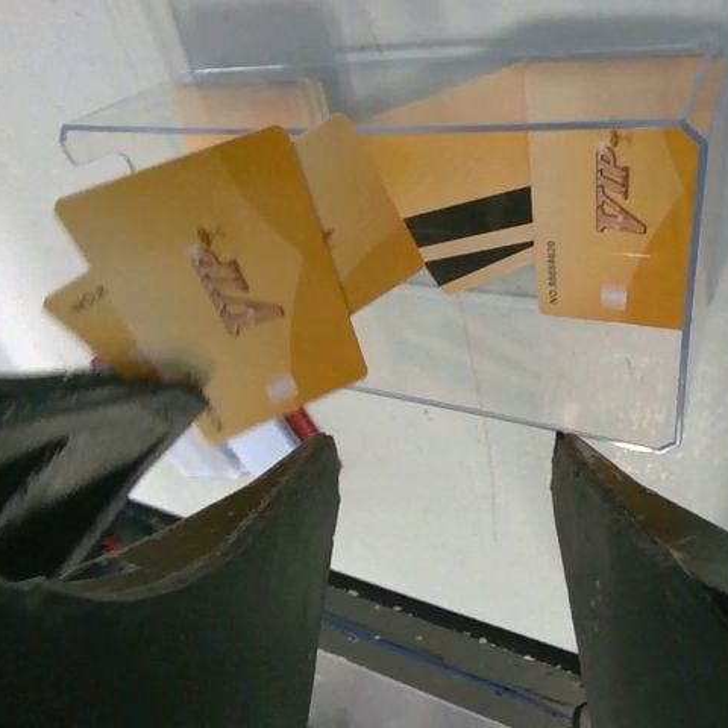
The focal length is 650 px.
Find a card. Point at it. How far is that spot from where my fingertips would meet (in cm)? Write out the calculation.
Where the fingertips would meet: at (444, 442), depth ≈ 14.9 cm
Card: at (197, 231), depth ≈ 15.4 cm
Forward = object depth - fingertip depth = 15.4 - 14.9 = 0.5 cm
Right of the fingertips ≈ -5.9 cm
Down from the fingertips ≈ -4.9 cm
Straight-line distance = √(forward² + right² + down²) = √(0.5² + (-5.9)² + (-4.9)²) = 7.7 cm
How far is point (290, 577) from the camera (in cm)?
10.1
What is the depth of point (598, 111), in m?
0.188
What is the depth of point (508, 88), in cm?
19.7
